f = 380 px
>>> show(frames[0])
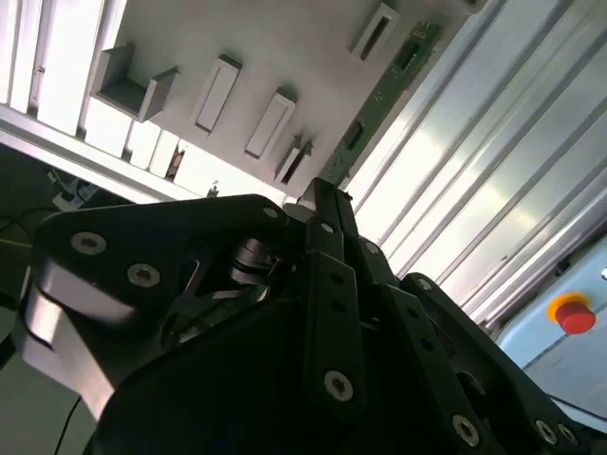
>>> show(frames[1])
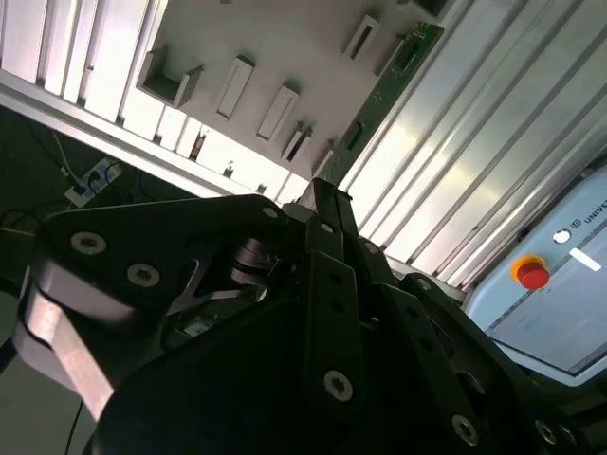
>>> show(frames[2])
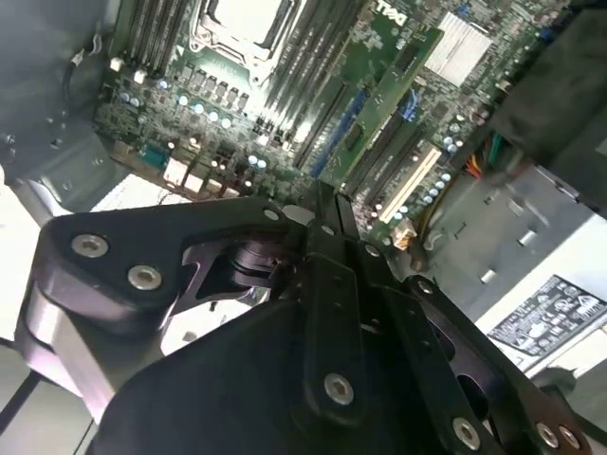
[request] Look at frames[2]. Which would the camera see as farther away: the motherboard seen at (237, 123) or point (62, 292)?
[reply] the motherboard seen at (237, 123)
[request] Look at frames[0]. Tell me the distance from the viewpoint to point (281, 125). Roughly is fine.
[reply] 0.29 m
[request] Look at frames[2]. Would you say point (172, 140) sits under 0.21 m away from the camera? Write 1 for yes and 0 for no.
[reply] 0
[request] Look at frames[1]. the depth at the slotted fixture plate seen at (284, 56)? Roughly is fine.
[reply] 0.34 m
